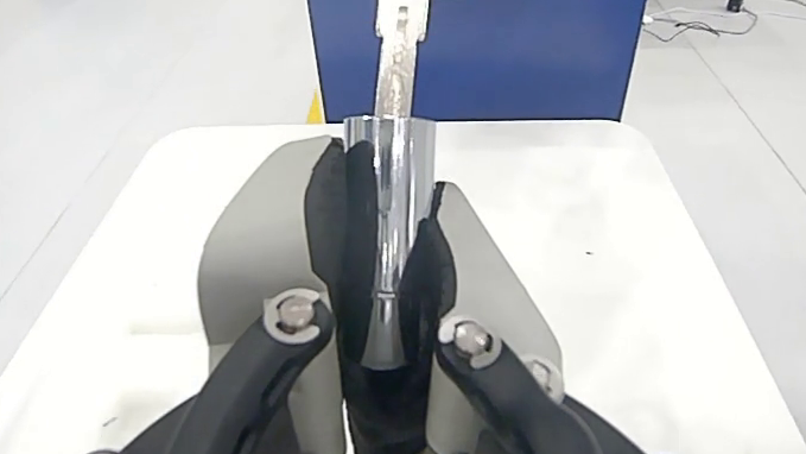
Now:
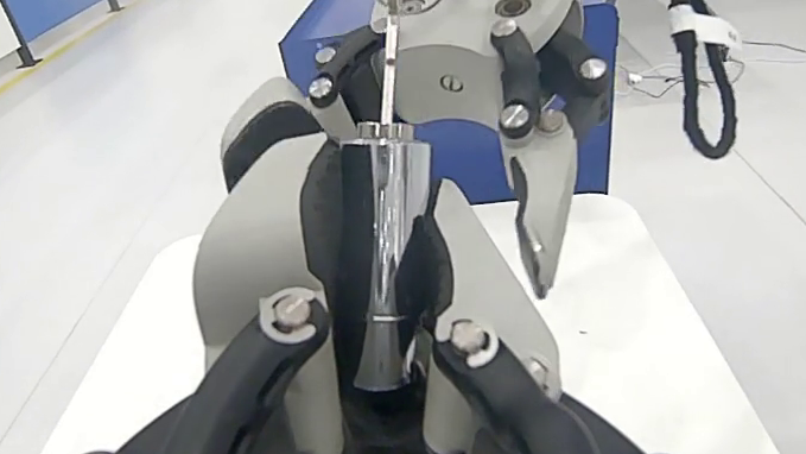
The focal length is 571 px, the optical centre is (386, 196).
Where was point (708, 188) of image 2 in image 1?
[708, 135]
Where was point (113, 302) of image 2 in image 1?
[98, 198]
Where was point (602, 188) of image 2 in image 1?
[617, 117]
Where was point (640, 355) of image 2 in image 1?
[647, 279]
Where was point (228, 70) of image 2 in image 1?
out of view
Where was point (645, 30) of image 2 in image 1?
out of view
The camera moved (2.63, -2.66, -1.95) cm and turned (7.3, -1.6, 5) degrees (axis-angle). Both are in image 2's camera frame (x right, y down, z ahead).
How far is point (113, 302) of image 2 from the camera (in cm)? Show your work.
Match in image 1: (98, 198)
Lens distortion: small
Without the rotation = (98, 198) rotated by (-7.3, 1.6, -5) degrees = (119, 295)
Shift in y = 295 - 302 = -7 px, too small to triangulate
Depth by eye ~ 162.5 cm
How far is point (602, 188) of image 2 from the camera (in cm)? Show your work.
Match in image 1: (617, 117)
Lens distortion: small
Without the rotation = (617, 117) rotated by (-7.3, 1.6, -5) degrees = (628, 169)
Shift in x = 628 - 602 = 26 px
Pixels from centre = 628 - 386 = 242 px
Depth = (focal length * move right - pixels from centre * move ahead) / shift = (571 * 2.63 - 242 * (-1.95)) / 26 = (1501.73 - (-471.9)) / 26 = 1973.63 / 26 = 75.9 cm
